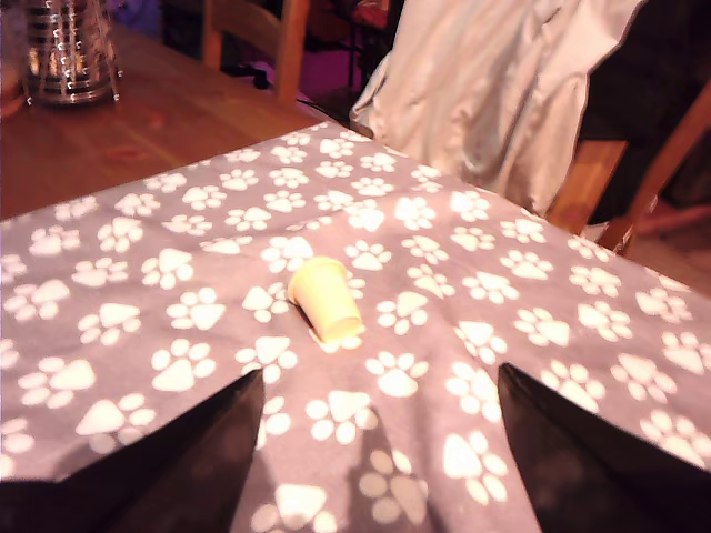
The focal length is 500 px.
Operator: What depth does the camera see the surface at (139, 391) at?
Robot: 24.3 cm
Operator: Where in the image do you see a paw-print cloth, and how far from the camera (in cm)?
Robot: (533, 288), 33.1 cm
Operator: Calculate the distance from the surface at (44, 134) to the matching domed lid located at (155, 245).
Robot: no matching domed lid in view
